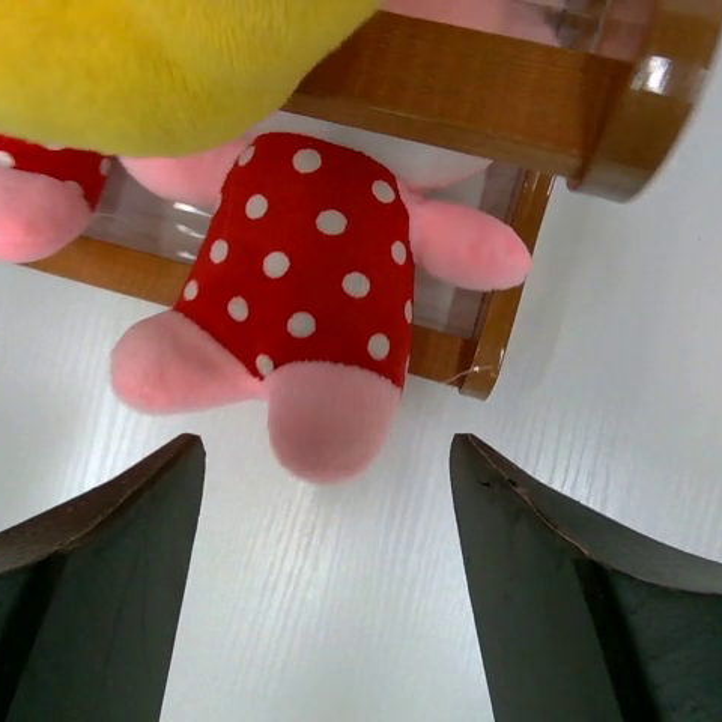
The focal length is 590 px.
1. Does the shelf rail at (492, 113) lie closer than 20cm to the tips of the claw? Answer yes or no.
Yes.
